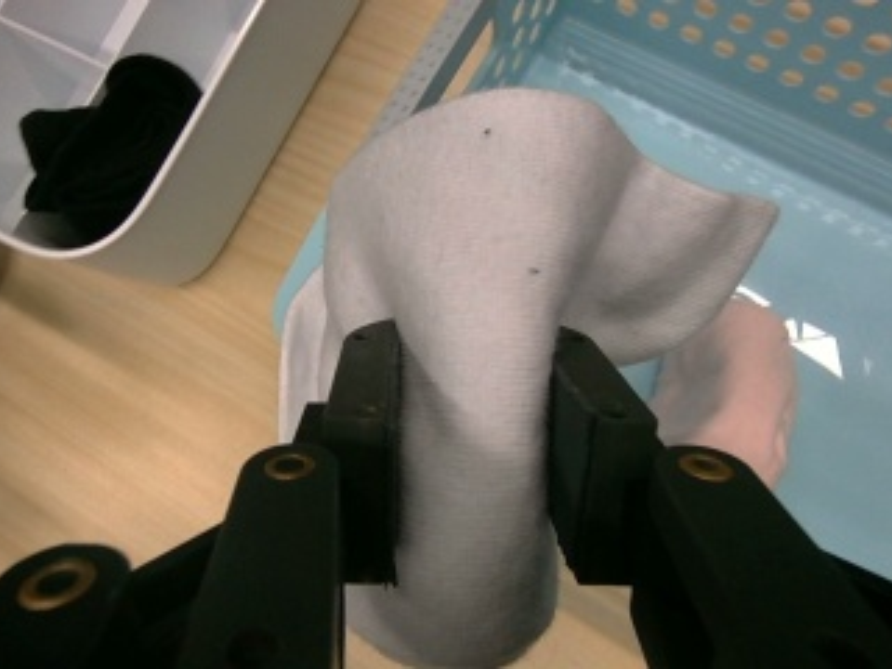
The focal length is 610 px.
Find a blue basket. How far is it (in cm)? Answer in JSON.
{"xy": [820, 104], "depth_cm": 25.4}
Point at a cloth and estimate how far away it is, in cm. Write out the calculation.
Location: (98, 146)
Opposite edges: (52, 209), (141, 57)
Size in the image = sqrt((141 - 52)**2 + (209 - 57)**2) = 176 px
Real size ~ 6.8 cm
Distance = focal length * real size / size in the image = 610 * 6.8 / 176 = 23.6 cm
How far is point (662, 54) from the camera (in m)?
0.275
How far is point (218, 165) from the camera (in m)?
0.246
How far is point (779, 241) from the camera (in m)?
0.262
